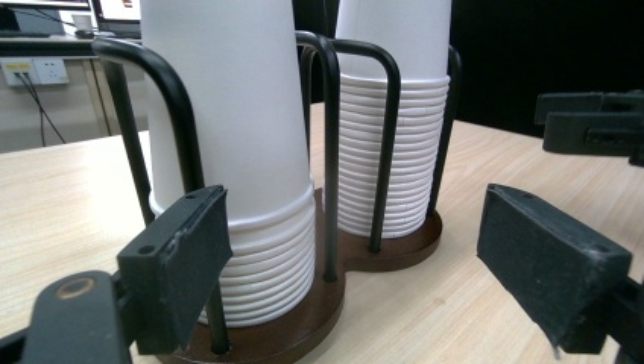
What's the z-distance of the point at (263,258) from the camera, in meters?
0.137
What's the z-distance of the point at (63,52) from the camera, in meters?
1.230
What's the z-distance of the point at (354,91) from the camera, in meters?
0.183
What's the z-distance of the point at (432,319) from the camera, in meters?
0.170
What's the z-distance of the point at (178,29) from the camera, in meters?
0.109
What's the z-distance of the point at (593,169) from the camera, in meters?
0.363
